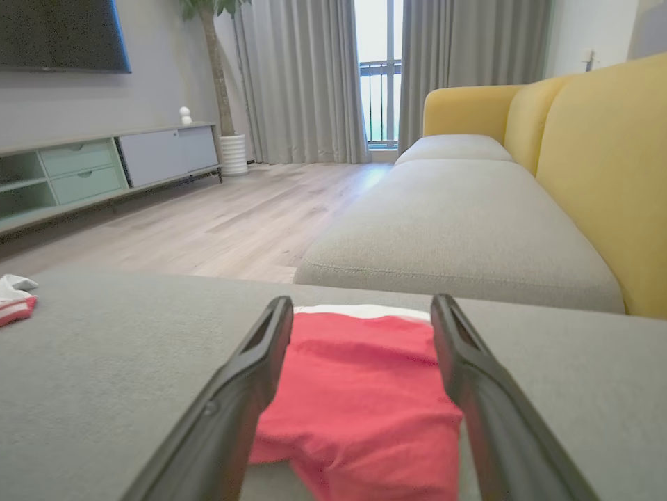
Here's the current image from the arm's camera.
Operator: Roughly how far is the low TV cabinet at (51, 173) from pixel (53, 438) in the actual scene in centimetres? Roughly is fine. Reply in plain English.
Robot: Best guess: 215 centimetres.
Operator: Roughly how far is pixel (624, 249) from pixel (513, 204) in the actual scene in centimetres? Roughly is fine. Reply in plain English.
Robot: Best guess: 27 centimetres.
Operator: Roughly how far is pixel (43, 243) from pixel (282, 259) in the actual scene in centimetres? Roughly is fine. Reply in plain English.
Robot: Best guess: 142 centimetres.
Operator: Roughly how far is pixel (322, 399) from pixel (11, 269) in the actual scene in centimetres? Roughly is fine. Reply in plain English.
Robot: Best guess: 204 centimetres.
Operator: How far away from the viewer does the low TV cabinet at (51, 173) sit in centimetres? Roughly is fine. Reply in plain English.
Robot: The depth is 189 centimetres.
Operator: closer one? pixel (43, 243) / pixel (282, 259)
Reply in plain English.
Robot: Pixel (282, 259) is closest.
